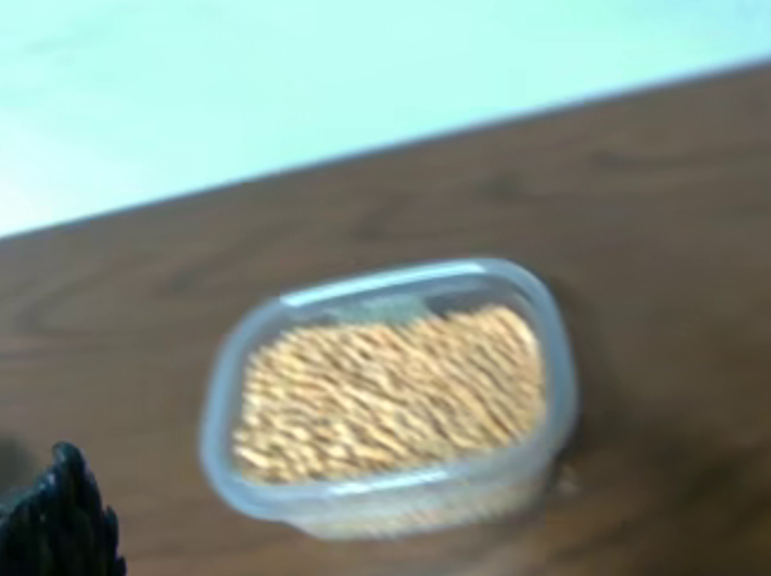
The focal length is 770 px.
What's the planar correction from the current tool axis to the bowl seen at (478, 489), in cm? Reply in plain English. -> To center the bowl seen at (478, 489) on the tool axis, the gripper moves 0.5 centimetres to the right and 14.9 centimetres down.
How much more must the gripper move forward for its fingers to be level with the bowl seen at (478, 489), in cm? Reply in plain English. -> Moving straight along its axis, the tool tip reaches the level of the bowl seen at (478, 489) after 16.0 centimetres.
